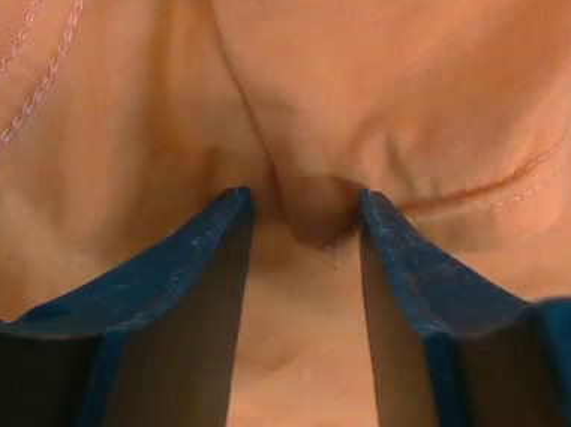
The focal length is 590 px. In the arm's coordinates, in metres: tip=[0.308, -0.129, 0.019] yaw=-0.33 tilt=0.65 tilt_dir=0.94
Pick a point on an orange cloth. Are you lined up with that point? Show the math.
Orange cloth: pixel (493, 0)
Going straight down, the gripper lands at: (303, 201)
Gap right in the picture: about 0.045 m
Gap up in the picture: about 0.050 m
Picture right, in the arm's axes = (cos(yaw), sin(yaw)) = (cos(-0.33), sin(-0.33)) = (0.946, -0.324)
Picture up, in the arm's axes = (-sin(yaw), cos(yaw)) = (0.324, 0.946)
Move = gap right * picture right + gap up * picture up = 0.045 * (0.946, -0.324) + 0.050 * (0.324, 0.946) = (0.059, 0.033) m
Target = tip + move = (0.308, -0.129) + (0.059, 0.033) = (0.367, -0.096) m
Length of the move = sqrt(0.059^2 + 0.033^2) = 0.068 m
Lined up (within 0.02 m)? 0.068 >= 0.02, so no
